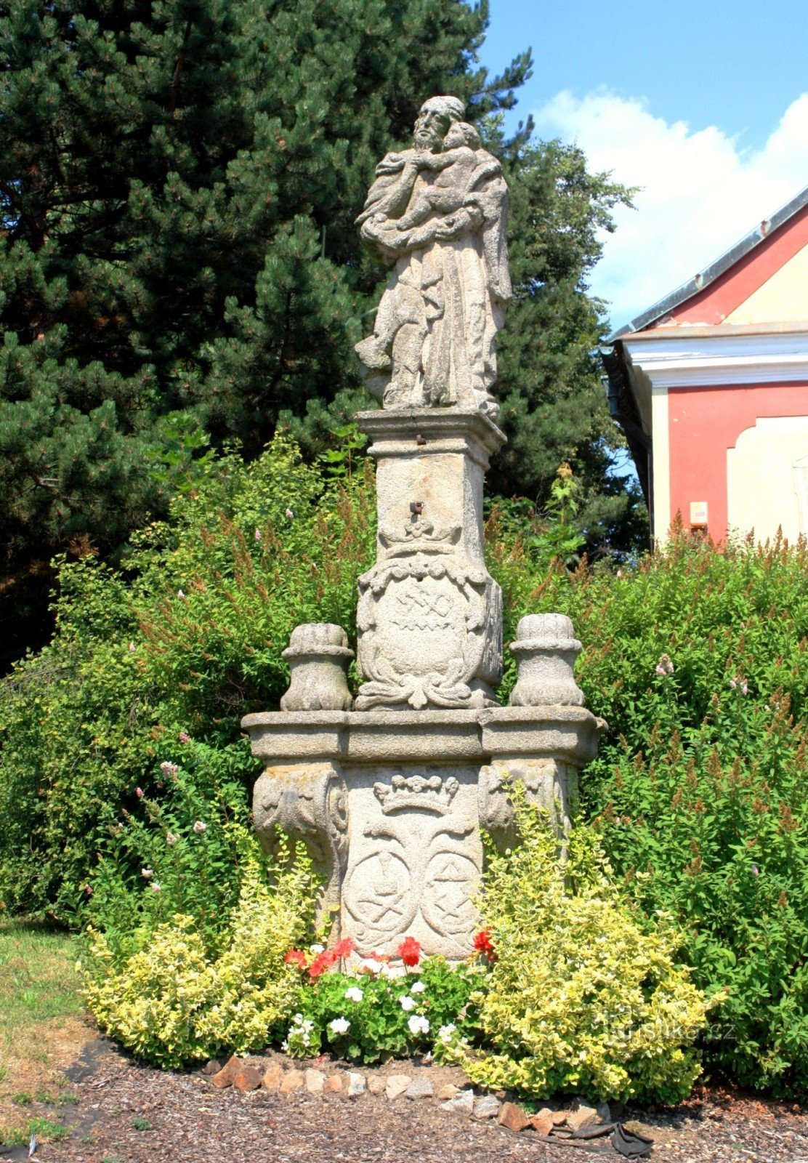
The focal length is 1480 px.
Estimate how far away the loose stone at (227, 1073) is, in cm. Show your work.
Opposite edges: (242, 1059), (215, 1087)
Physical span ~ 14.8 cm
Span in the image = sqrt((242 - 215)**2 + (1087 - 1059)**2) = 39 px
Distance = focal length * physical span / span in the image = 1480 * 14.8 / 39 = 561.6 cm
